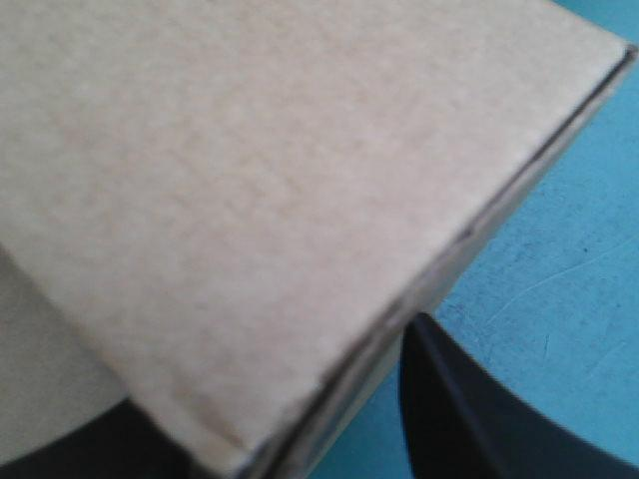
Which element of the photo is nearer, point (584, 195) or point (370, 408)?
point (370, 408)

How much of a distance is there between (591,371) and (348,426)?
0.395 ft

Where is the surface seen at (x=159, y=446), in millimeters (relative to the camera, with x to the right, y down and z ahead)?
(-21, 31, 66)

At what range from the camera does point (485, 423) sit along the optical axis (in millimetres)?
74

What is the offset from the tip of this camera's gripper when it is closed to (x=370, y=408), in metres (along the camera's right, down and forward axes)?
(0.024, 0.060, 0.116)

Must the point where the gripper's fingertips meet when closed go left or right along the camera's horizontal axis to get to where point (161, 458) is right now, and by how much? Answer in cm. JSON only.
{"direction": "left", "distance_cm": 2.1}

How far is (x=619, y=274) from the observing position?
257 millimetres

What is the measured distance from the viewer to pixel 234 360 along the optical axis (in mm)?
77

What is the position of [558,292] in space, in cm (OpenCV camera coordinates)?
(12.3, 3.9, 25.5)

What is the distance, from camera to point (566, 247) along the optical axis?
26.4 cm

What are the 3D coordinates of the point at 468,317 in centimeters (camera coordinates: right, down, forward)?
(7.7, 5.2, 25.3)

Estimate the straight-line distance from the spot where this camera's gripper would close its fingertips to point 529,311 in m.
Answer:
0.169

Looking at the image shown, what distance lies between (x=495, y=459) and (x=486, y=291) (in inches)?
8.03

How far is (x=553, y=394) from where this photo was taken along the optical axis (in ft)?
0.781

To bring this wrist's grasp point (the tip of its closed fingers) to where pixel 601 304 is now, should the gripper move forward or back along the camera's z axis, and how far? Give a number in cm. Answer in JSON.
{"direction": "forward", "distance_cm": 13.0}

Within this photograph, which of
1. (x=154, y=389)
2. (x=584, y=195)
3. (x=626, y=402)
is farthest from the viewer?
(x=584, y=195)

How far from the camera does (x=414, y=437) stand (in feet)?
0.350

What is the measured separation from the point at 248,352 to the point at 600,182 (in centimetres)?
26.2

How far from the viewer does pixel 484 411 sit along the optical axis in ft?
0.255

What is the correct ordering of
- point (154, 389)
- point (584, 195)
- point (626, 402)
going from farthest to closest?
point (584, 195)
point (626, 402)
point (154, 389)

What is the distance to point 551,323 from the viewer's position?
0.250m

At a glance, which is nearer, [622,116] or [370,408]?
[370,408]

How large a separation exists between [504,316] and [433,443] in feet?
0.576

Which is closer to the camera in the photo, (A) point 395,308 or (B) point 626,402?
(A) point 395,308

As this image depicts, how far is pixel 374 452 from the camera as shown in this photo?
0.232 m

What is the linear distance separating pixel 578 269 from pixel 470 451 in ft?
0.717
